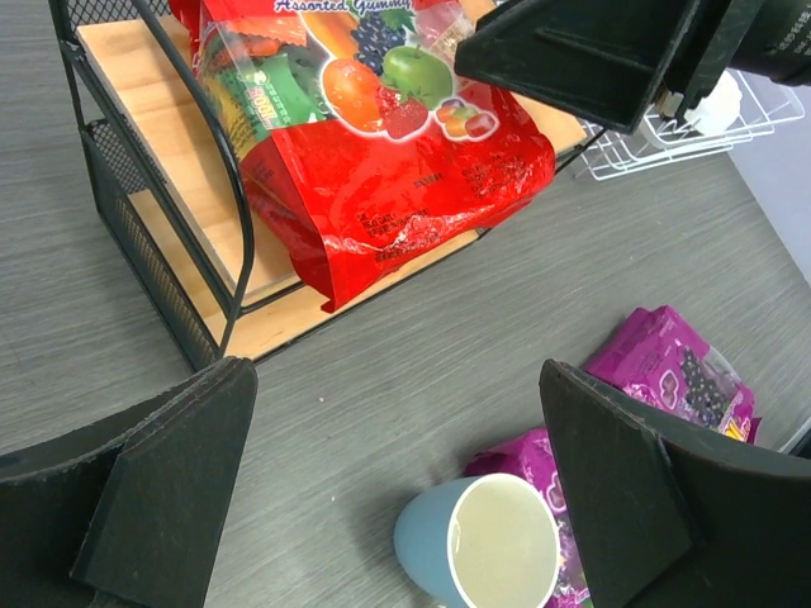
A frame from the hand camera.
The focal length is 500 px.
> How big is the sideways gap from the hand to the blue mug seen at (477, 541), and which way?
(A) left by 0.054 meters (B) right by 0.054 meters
B
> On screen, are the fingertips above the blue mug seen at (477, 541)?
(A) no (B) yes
B
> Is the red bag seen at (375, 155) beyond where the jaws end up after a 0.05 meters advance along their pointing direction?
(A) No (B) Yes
B
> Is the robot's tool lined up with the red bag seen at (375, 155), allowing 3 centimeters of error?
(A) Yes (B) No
A
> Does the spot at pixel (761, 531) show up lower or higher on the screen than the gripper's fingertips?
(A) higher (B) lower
B
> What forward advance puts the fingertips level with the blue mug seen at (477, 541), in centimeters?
1.6 centimeters.
